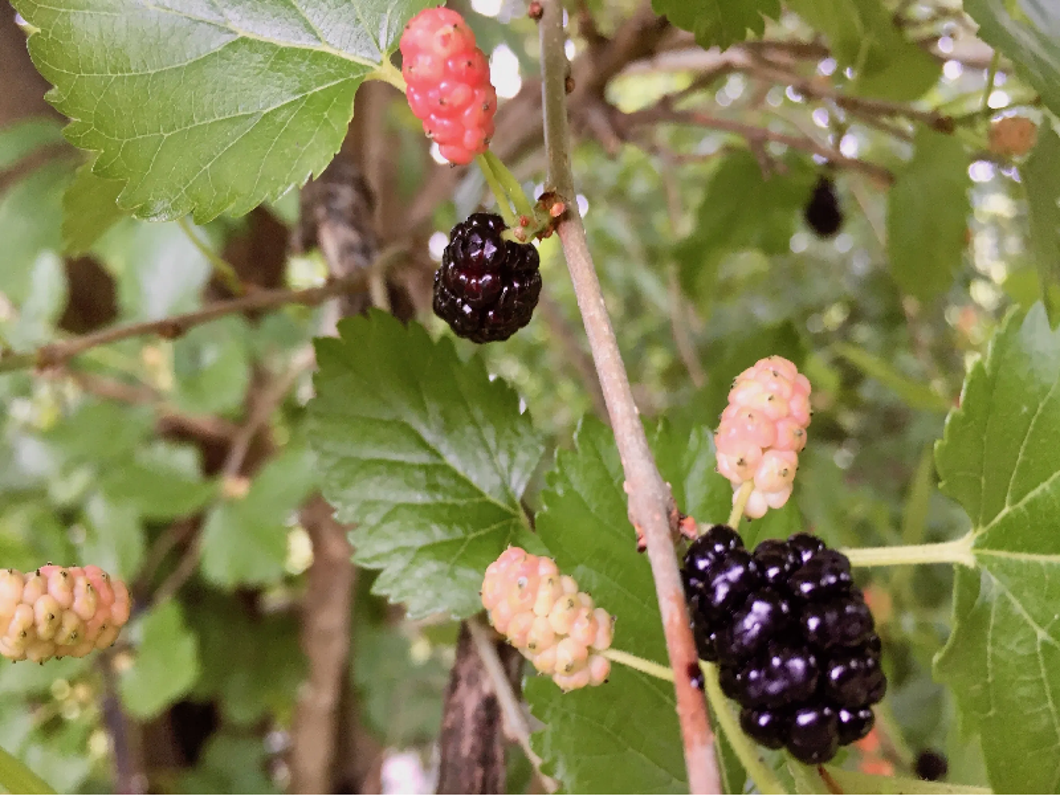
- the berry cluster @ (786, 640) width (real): 1.5 centimeters
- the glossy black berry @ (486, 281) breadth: 1.2 centimeters
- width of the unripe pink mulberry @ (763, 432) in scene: 0.8 centimeters
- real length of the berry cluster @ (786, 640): 2.3 centimeters
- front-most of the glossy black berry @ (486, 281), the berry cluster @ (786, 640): the berry cluster
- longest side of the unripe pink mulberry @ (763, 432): 1.6 centimeters
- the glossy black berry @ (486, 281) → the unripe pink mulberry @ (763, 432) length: 3.6 centimeters
